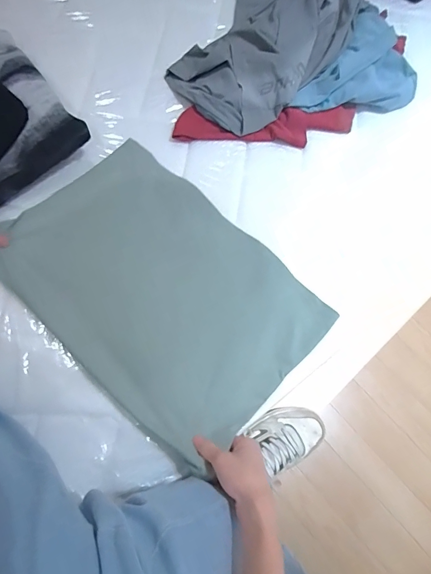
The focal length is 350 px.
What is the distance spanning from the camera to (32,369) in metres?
0.48

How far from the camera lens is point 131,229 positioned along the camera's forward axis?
1.822 ft

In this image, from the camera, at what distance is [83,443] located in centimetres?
45.2

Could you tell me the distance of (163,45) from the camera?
699 mm

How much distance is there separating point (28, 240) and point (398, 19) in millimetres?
856

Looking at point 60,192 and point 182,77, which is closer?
point 60,192

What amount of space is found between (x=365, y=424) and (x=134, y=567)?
3.083 feet

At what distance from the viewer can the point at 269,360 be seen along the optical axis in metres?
0.51

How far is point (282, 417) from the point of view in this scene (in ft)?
2.21

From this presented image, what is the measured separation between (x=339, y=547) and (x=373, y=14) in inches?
47.82

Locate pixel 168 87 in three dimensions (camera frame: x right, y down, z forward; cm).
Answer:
(-8.7, -36.7, 66.9)

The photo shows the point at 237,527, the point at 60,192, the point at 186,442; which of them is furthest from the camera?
the point at 60,192

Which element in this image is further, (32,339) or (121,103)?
(121,103)

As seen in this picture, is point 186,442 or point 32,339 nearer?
point 186,442

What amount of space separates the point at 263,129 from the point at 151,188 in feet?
0.78

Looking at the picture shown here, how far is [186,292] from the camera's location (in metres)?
0.54

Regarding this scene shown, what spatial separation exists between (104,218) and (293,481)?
0.86m

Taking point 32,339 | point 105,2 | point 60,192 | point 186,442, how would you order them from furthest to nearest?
point 105,2
point 60,192
point 32,339
point 186,442

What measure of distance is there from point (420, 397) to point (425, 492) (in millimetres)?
257

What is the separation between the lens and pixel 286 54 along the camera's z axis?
0.66 m

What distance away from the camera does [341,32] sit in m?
0.69

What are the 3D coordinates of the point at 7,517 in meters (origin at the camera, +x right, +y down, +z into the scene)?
(-0.160, 0.178, 0.259)

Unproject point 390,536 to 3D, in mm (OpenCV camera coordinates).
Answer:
(468, 669, 920)
